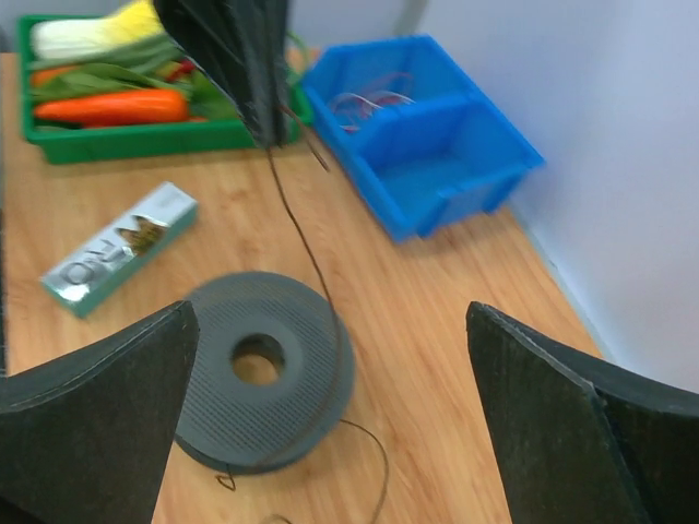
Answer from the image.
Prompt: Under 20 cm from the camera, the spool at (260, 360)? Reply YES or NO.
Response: NO

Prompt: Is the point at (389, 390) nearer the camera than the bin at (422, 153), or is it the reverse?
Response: Going with the point at (389, 390).

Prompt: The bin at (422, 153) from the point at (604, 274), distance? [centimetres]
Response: My estimate is 32.5 cm.

